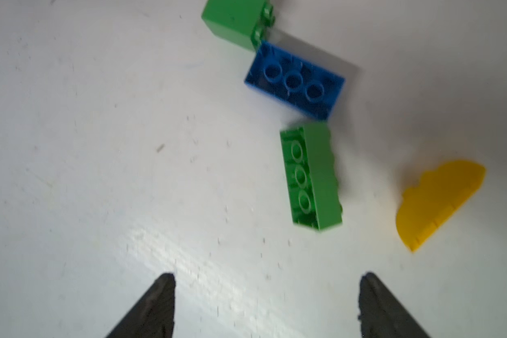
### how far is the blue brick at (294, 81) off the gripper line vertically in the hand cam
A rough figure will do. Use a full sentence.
In the gripper frame, the vertical correction needed to align with the blue brick at (294, 81) is 30 mm up.

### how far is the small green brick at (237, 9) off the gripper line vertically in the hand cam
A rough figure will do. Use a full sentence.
In the gripper frame, the vertical correction needed to align with the small green brick at (237, 9) is 73 mm up.

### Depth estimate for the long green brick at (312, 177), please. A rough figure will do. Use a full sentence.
The camera is separated from the long green brick at (312, 177) by 173 mm.

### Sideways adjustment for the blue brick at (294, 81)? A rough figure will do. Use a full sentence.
The sideways correction needed to align the end effector with the blue brick at (294, 81) is 18 mm to the right.

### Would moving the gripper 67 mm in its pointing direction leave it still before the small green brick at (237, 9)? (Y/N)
Y

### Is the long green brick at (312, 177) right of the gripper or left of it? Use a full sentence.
To reach the long green brick at (312, 177), the hand has to go right.

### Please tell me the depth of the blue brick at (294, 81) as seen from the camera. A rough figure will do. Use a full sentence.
The blue brick at (294, 81) is at a depth of 193 mm.

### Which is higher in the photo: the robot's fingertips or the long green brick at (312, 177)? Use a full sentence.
In the photo, the long green brick at (312, 177) appears higher than the robot's fingertips.

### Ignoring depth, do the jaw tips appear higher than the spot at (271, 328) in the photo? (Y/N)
Y.

